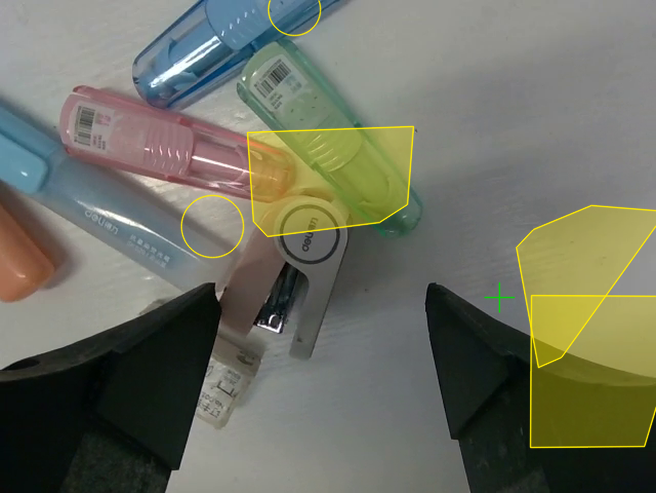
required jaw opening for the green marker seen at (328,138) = 2 cm
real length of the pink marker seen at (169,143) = 9 cm
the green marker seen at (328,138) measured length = 8 cm
